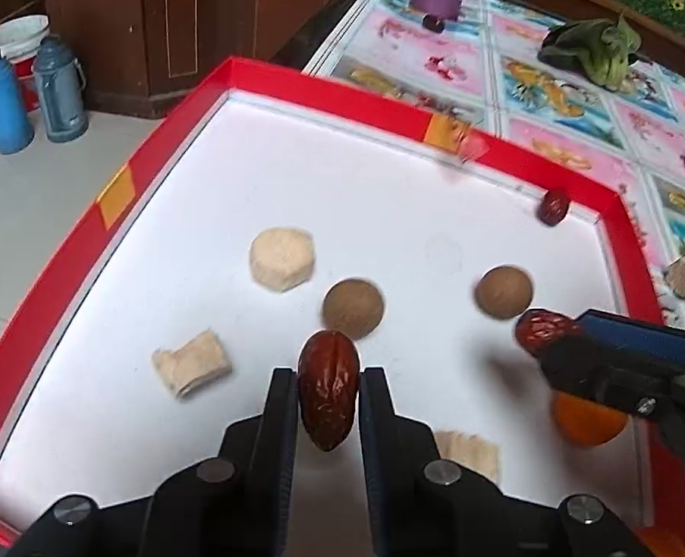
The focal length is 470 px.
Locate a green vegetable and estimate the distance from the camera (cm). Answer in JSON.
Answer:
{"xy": [596, 50], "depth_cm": 42.2}

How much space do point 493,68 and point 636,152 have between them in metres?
0.163

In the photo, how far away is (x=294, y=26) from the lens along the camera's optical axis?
1.296 metres

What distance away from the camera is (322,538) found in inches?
5.19

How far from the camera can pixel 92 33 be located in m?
1.218

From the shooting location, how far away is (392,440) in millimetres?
90

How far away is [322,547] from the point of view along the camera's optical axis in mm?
130

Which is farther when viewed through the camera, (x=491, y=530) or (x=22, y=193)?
(x=22, y=193)

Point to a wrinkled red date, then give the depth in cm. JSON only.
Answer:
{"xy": [328, 399], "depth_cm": 11.5}

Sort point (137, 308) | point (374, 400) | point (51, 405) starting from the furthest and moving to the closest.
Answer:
1. point (137, 308)
2. point (51, 405)
3. point (374, 400)

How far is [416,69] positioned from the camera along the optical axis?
1.223ft

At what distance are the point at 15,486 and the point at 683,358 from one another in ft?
0.740

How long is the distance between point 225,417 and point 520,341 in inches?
3.99

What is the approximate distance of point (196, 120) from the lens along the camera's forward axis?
0.230 metres

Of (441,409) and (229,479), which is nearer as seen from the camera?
(229,479)

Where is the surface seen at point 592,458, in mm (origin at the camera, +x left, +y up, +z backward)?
(-106, -76, -167)

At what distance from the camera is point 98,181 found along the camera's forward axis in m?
1.251

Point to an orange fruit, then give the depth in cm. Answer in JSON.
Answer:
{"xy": [588, 423], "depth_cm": 15.9}

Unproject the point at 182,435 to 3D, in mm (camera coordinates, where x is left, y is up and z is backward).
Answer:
(53, -52, -143)

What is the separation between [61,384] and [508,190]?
25.9cm
